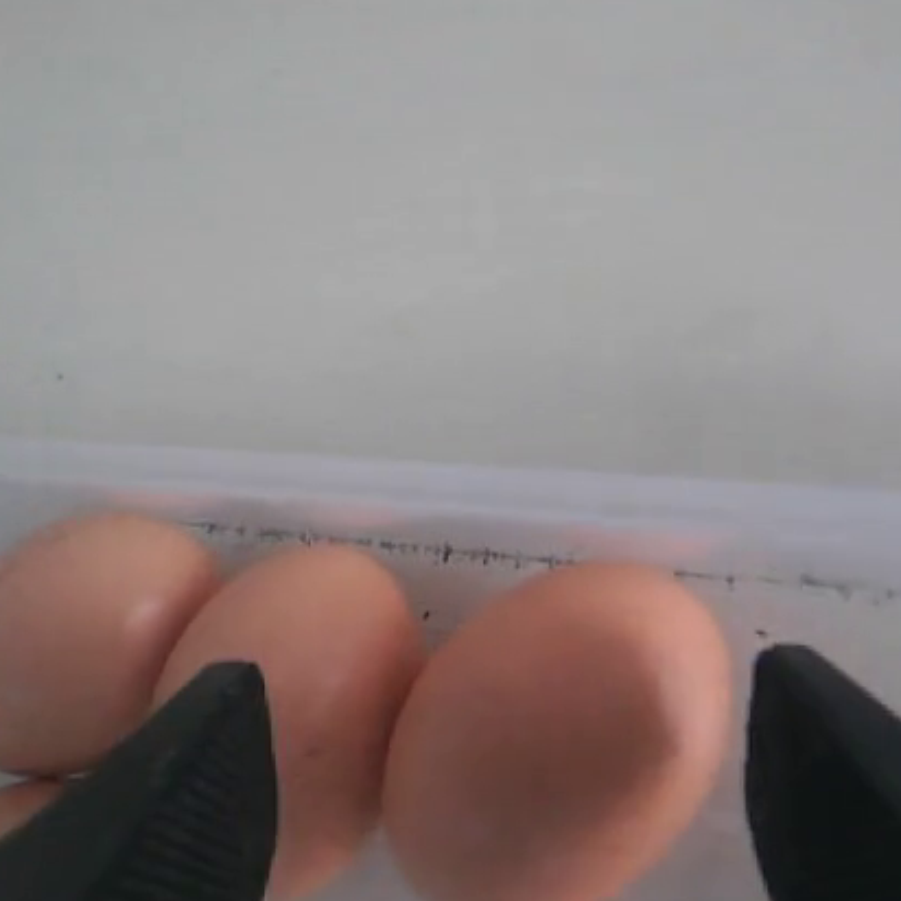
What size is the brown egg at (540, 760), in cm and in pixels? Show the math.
True size: about 5.6 cm
Opposite edges: (414, 887), (699, 602)
Size in the image = sqrt((699 - 414)^2 + (887 - 602)^2) = 403 px
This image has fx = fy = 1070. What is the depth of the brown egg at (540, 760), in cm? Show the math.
Distance from the camera = focal length * true size / size in the image = 1070 * 5.6 / 403 = 14.9 cm
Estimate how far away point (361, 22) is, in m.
0.24
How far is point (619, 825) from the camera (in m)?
0.14
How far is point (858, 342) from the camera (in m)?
0.18
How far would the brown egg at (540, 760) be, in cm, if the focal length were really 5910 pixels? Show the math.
Distance from the camera = focal length * true size / size in the image = 5910 * 5.6 / 403 = 82.1 cm
